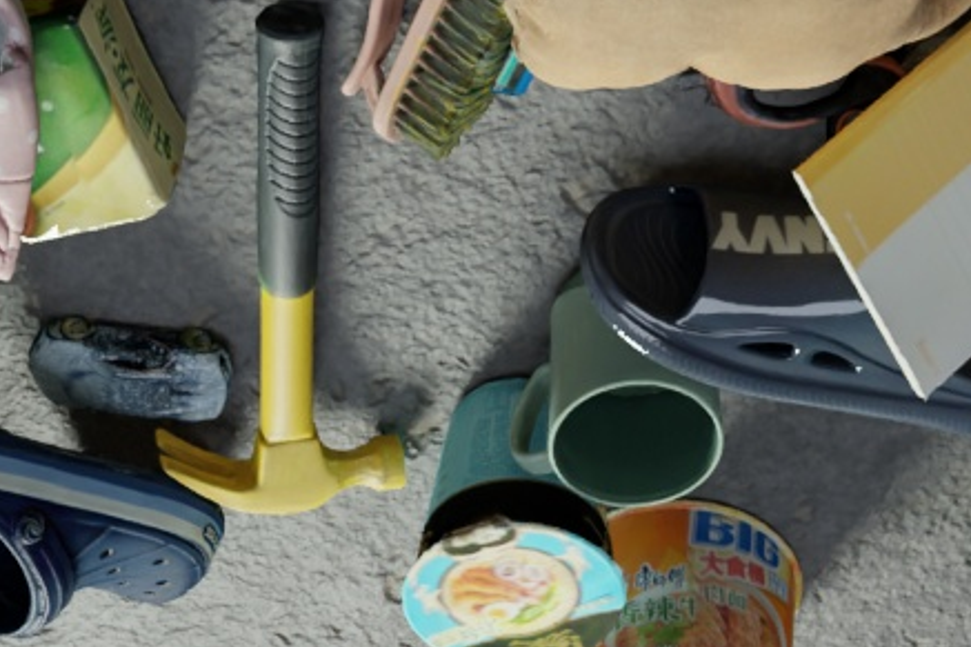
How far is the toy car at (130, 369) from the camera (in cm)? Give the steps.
Endpoints: (28, 359), (232, 378)
True span: about 10.6 cm
Apparent span = sqrt((232 - 28)^2 + (378 - 359)^2) = 205 px
Focal length: about 2040 px
Depth = focal length * true span / apparent span = 2040 * 10.6 / 205 = 105.5 cm
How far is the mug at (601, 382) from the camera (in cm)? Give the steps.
Endpoints: (549, 314), (720, 460)
True span: about 11.1 cm
Apparent span = sqrt((720 - 549)^2 + (460 - 314)^2) = 225 px
Depth = focal length * true span / apparent span = 2040 * 11.1 / 225 = 100.6 cm
